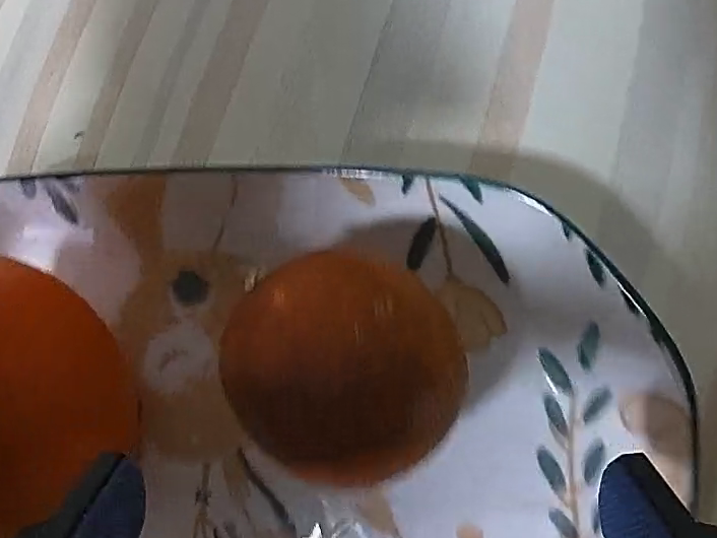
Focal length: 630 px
Input: For an observer opposite the camera and looking at it, does the large orange at (2,397) appear to the left of the smaller orange at (340,364)?
Output: no
Input: Suppose this picture is shown in a mirrored, selfie-style preview. Does the smaller orange at (340,364) appear on the right or left side of the large orange at (2,397)?
Output: left
